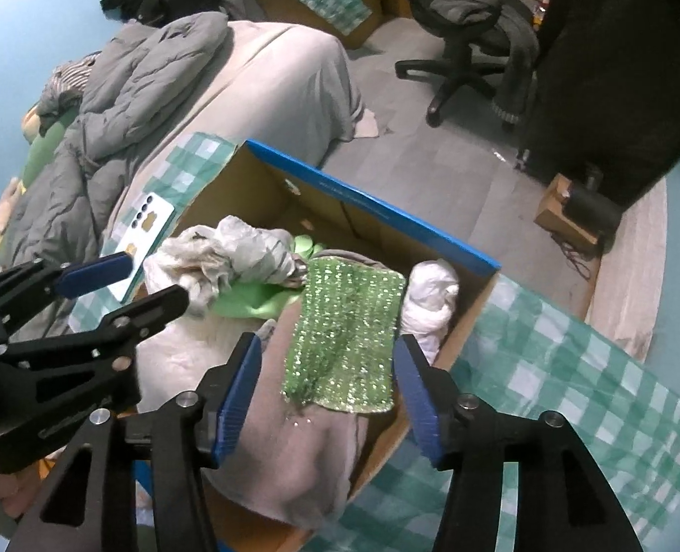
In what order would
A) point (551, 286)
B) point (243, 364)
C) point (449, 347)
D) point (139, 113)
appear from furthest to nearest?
point (551, 286), point (139, 113), point (449, 347), point (243, 364)

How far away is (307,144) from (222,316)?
0.95 meters

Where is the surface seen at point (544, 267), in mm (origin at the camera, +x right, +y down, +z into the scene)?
(703, -23, 886)

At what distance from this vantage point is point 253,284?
0.720 ft

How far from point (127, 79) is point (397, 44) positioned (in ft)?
4.29

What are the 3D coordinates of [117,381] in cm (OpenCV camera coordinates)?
(-7.4, 3.7, 8.0)

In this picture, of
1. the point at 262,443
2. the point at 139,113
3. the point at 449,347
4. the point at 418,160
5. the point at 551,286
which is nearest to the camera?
the point at 262,443

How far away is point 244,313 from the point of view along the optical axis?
0.707 ft

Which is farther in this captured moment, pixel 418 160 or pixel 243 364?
pixel 418 160

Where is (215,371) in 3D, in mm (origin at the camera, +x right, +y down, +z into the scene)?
(-41, 32, 92)

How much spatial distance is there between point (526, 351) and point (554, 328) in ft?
0.12

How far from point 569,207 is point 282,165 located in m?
0.98

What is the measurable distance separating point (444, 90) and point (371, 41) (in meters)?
0.66

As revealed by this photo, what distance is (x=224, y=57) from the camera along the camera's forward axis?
2.667 feet

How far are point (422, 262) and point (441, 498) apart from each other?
0.23 metres

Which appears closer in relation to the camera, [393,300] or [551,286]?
[393,300]

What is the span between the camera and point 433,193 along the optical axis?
102.7cm

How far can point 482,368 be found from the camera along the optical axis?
0.25 meters

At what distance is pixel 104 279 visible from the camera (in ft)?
0.48

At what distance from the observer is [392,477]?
0.24m

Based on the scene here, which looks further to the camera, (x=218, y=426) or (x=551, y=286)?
(x=551, y=286)

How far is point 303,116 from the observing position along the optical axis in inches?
35.54

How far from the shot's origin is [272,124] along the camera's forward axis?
816 millimetres
